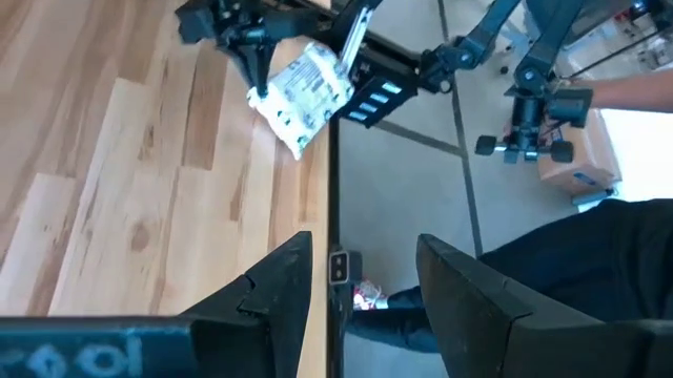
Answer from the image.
Need the closer of pixel (156, 107) and pixel (466, 22) to the camera. Comparing pixel (156, 107) with pixel (466, 22), the nearer to the camera is pixel (156, 107).
Estimate the distance between the camera and pixel (506, 69). A rough figure will do. Pixel (506, 69) lies at roughly 10 ft from the camera.
Of pixel (181, 64) and pixel (69, 292), is the latter farther from the camera? Yes or no? No
Does pixel (486, 70) or pixel (406, 173) sit farther from the camera? Between pixel (486, 70) and pixel (406, 173), the more distant from the lens is pixel (486, 70).
How much distance lies between pixel (181, 64) and pixel (466, 22), point to point? A rough figure will do. The vector from pixel (181, 64) to pixel (466, 22) has a length of 10 ft.
Q: distance between pixel (506, 69) and pixel (486, 70)? A rough figure will do. From pixel (506, 69) to pixel (486, 70) it is 1 ft.
